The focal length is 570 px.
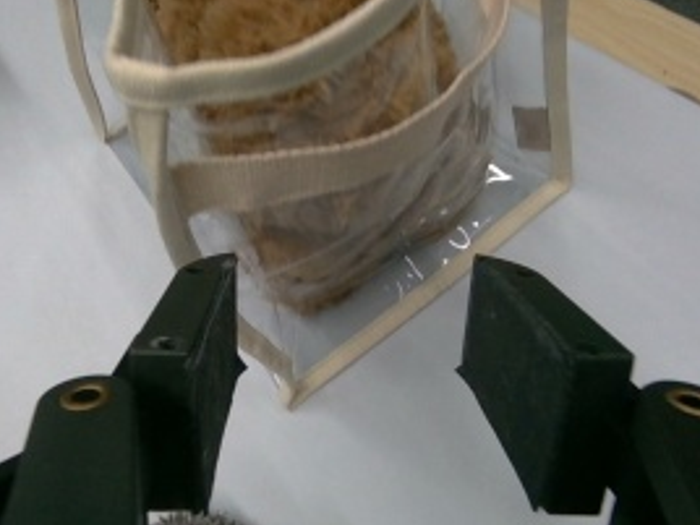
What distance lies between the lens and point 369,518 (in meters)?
0.260

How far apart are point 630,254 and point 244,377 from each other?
21.4 centimetres

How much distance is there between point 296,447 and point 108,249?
0.175 meters

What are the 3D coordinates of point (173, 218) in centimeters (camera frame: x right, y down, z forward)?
(-5.2, -1.3, 16.2)

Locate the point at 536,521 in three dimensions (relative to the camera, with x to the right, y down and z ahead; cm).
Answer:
(8.0, 11.2, 25.4)

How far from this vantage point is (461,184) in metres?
0.292

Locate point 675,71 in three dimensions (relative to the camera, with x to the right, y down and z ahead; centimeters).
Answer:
(22.1, -13.1, 40.7)

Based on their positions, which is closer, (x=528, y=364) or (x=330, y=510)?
(x=528, y=364)

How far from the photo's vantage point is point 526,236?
32.4 cm

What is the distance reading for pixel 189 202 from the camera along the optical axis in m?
0.165

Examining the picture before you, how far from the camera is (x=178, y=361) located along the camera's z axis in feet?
0.227

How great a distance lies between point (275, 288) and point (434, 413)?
99mm

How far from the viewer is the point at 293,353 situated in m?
0.301

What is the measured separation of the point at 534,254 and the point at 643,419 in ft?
0.848

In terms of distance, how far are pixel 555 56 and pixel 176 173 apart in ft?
0.642

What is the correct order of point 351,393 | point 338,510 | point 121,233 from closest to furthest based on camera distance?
point 338,510
point 351,393
point 121,233

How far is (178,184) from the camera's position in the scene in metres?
0.158

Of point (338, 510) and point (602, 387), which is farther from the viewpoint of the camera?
point (338, 510)

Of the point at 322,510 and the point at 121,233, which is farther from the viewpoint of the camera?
the point at 121,233

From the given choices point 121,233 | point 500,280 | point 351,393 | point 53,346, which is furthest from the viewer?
point 121,233

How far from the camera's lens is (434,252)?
0.323 metres

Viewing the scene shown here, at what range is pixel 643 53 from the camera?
0.417m

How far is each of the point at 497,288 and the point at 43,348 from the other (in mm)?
305
